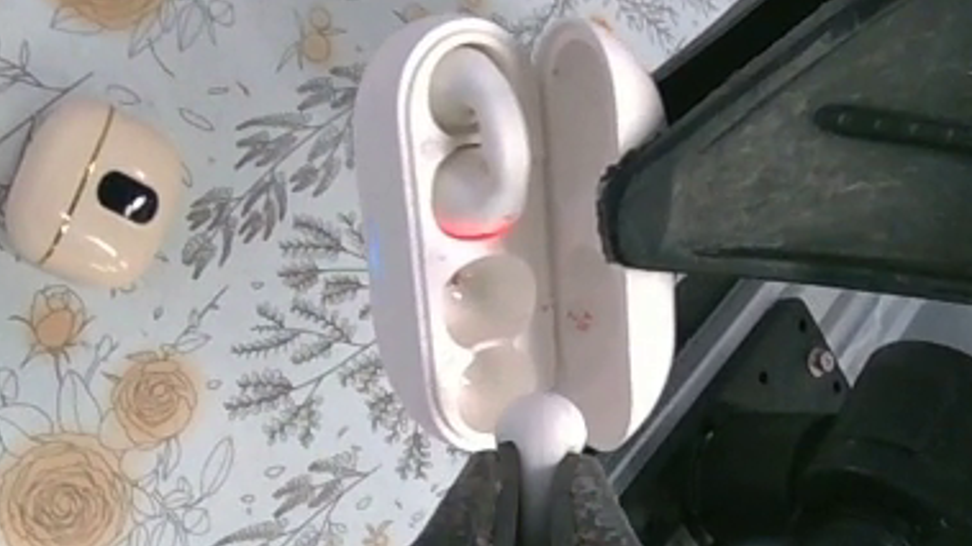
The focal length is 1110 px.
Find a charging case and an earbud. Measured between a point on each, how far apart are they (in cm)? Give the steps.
Charging case: pixel (509, 314), depth ≈ 17.2 cm
Earbud: pixel (478, 185), depth ≈ 16.0 cm
Difference across the image ≈ 1.9 cm
Depth difference = 17.2 − 16.0 = 1.2 cm
Total distance = √(difference across the image² + depth difference²) = √(1.9² + 1.2²) = 2.2 cm
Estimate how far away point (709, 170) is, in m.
0.154
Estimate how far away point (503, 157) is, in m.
0.157
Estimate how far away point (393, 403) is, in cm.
41.1
